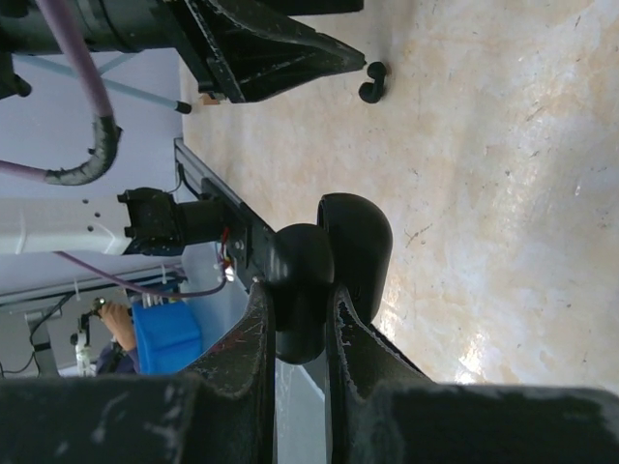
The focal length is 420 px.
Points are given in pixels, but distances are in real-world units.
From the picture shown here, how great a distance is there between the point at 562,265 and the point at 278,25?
0.615 ft

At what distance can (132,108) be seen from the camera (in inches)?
31.03

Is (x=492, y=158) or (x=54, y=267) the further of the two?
(x=54, y=267)

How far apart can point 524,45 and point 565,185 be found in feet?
0.228

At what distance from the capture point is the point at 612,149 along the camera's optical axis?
0.171 metres

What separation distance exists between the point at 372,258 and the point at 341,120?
8.67 inches

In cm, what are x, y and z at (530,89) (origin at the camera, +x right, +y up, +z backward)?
(10.6, 6.8, -19.7)

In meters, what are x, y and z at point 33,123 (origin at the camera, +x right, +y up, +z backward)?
(-0.467, 0.184, -0.713)

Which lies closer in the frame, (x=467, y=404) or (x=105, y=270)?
(x=467, y=404)

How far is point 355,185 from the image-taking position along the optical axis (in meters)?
0.337

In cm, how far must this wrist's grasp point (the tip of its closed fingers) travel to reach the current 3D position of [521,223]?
13.0

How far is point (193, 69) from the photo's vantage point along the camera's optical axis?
242mm

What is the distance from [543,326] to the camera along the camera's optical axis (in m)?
0.211

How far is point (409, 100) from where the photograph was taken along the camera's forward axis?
0.269 m

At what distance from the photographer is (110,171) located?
0.813 m

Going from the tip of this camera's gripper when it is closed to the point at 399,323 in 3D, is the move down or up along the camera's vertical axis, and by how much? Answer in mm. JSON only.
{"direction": "down", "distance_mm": 48}

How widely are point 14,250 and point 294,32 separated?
0.414 m

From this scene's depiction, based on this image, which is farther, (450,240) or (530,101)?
(450,240)

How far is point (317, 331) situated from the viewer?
10.0cm

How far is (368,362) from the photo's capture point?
0.266 feet

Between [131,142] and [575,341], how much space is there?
80.6cm

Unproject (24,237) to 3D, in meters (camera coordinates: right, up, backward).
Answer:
(-0.307, -0.006, -0.454)

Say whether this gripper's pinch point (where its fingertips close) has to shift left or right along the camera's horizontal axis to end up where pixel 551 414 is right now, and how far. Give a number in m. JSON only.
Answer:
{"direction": "right", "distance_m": 0.020}

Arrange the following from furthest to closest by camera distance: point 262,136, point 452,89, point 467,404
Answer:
point 262,136
point 452,89
point 467,404

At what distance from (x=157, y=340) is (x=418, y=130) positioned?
2.477 ft

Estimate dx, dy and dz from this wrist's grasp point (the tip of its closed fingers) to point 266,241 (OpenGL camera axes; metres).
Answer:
(-0.051, 0.010, -0.362)

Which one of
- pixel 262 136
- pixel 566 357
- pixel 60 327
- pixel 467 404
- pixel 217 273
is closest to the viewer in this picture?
pixel 467 404
